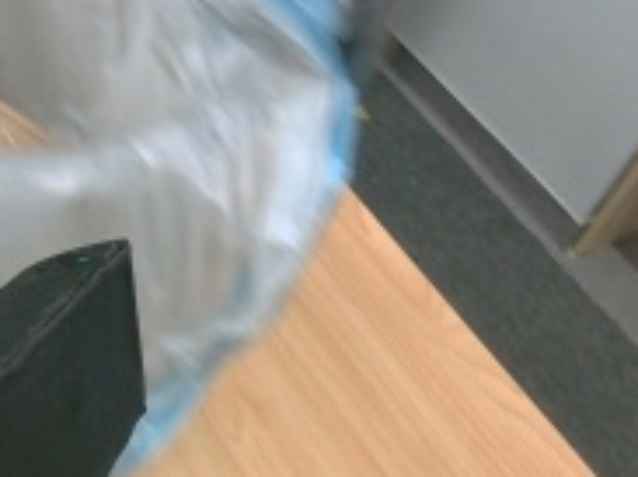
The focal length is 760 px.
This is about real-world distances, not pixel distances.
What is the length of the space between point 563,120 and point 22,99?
139.3 cm

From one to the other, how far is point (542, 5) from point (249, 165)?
4.921 ft

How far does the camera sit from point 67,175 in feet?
0.493

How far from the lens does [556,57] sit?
1.520 meters

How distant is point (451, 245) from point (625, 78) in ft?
1.544

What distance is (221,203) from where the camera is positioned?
168 millimetres

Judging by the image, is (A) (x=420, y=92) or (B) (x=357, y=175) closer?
(B) (x=357, y=175)

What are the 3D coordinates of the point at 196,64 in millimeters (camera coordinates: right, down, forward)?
(-34, -49, 218)

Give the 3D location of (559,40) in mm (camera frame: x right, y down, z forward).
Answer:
(494, -408, 1504)

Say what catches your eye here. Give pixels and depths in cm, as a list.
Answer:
- liner (12,158): 14.8 cm

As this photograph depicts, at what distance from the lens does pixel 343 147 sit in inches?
6.97

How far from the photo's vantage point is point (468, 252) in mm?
1495

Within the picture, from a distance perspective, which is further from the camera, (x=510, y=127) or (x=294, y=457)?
(x=510, y=127)

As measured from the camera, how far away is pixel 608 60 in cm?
142.9

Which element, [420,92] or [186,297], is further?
[420,92]

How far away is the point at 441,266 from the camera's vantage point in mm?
1446

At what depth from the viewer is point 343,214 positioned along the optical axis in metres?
0.551

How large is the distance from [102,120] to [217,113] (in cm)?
14.7
